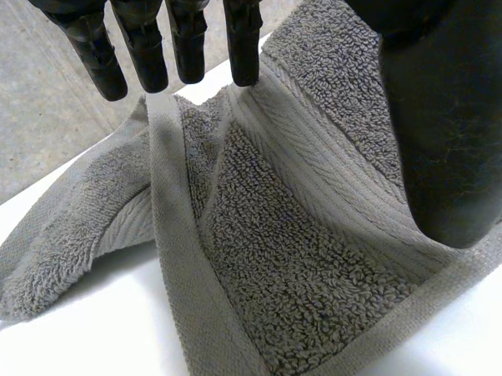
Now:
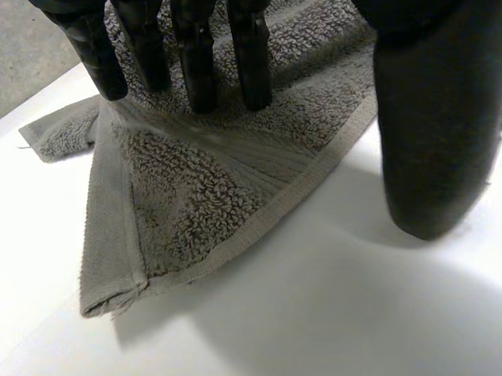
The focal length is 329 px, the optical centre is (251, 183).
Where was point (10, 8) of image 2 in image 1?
[19, 105]
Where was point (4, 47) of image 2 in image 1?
[7, 141]
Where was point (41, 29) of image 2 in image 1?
[46, 123]
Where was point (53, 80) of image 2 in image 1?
[53, 170]
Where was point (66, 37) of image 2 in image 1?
[70, 129]
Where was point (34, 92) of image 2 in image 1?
[31, 183]
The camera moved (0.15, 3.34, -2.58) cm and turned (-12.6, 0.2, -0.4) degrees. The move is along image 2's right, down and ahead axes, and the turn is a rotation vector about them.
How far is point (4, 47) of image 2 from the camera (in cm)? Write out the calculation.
Same point in image 1: (7, 141)
Lens distortion: small
Without the rotation = (7, 141) rotated by (12.6, -0.2, 0.4) degrees = (-8, 62)
Shift in y = 62 - 47 = 15 px
Pixels from centre = 62 - 183 = -121 px
Depth = (focal length * move down - pixels from centre * move ahead) / shift = (329 * 3.34 - (-121) * (-2.58)) / 15 = (1098.86 - 312.18) / 15 = 786.68 / 15 = 52.4 cm
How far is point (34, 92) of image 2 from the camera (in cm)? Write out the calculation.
Same point in image 1: (31, 183)
Lens distortion: small
Without the rotation = (31, 183) rotated by (12.6, -0.2, 0.4) degrees = (24, 108)
Shift in y = 108 - 92 = 16 px
Pixels from centre = 108 - 183 = -75 px
Depth = (focal length * move down - pixels from centre * move ahead) / shift = (329 * 3.34 - (-75) * (-2.58)) / 16 = (1098.86 - 193.5) / 16 = 905.36 / 16 = 56.6 cm
